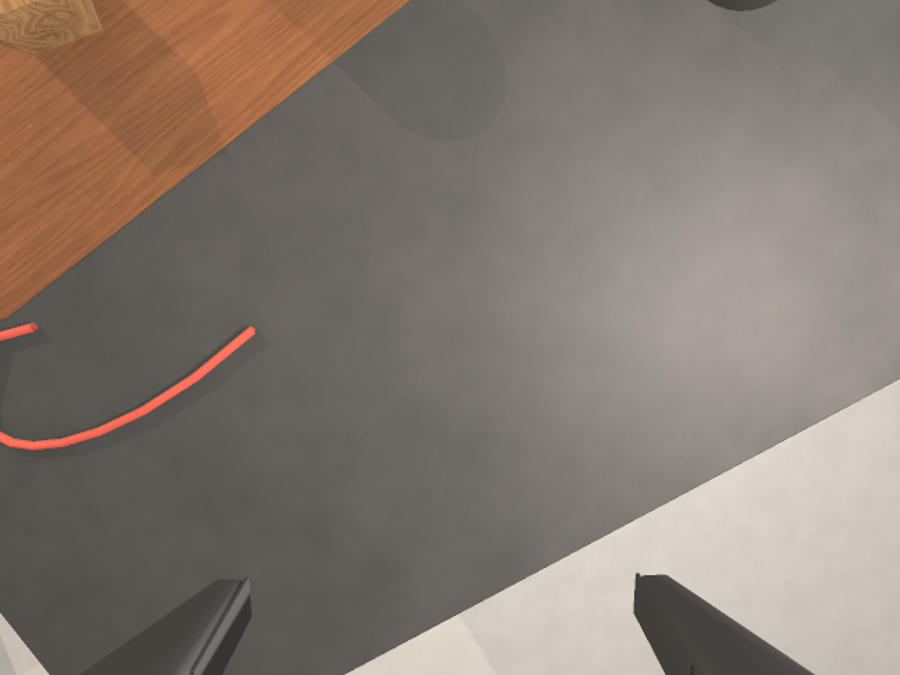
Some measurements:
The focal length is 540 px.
> What's the left-right separation from the fingertips to the spot at column 672, row 487 (millimetres)?
Right: 173mm
> What's the left-right separation from the fingertips to the spot at column 352, row 9 (millimetres)?
Left: 58mm
> What's the left-right separation from the fingertips to the spot at column 186, row 324 (millimetres)?
Left: 180mm
> In the hand cam, gripper up or down to aim squarely at the spot at column 186, row 324?
Up
> How much further along its pointing direction must the tool tip go to reach the level of the spot at column 352, row 9 (millimetres)?
274mm
> How far forward along the gripper's axis does the spot at column 186, row 324 sit relative to the gripper's fingertips (millimetres)?
270mm
> From the fingertips, how far forward (along the gripper axis) is the spot at column 672, row 487 (millimetres)?
271mm
